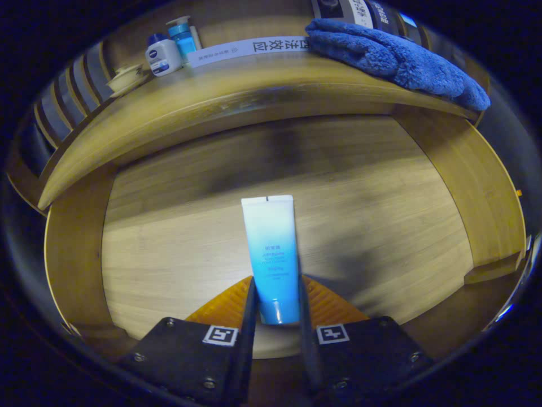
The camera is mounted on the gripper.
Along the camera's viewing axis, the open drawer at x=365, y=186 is 0.174 meters out.
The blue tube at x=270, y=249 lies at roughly 0.129 meters from the camera.
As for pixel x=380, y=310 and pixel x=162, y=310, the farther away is pixel x=162, y=310.
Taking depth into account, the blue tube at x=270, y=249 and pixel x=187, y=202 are 0.118 meters apart.
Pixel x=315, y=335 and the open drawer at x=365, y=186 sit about 0.164 meters from each other.
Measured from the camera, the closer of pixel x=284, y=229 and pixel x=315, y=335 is pixel x=315, y=335.
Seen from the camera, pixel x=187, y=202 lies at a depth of 0.192 meters.
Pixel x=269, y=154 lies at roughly 0.208 meters from the camera.
